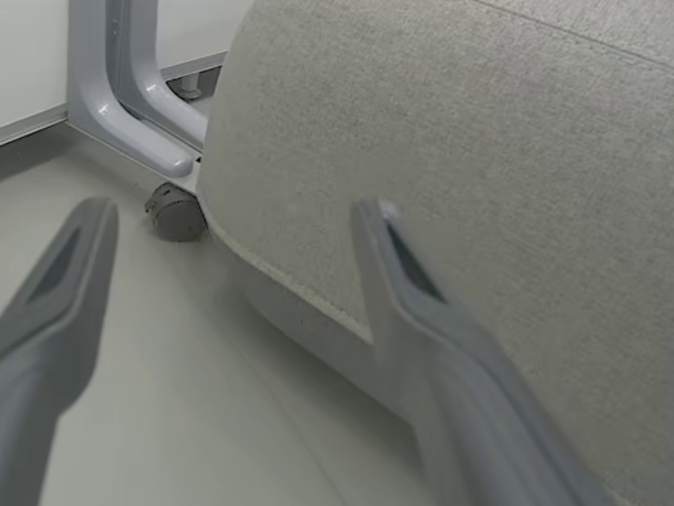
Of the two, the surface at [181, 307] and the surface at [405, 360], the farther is the surface at [181, 307].
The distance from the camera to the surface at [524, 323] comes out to 35.7 centimeters.
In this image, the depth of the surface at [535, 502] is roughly 6.3 centimeters.
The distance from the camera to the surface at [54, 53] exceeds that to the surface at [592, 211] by 24.8 centimeters.
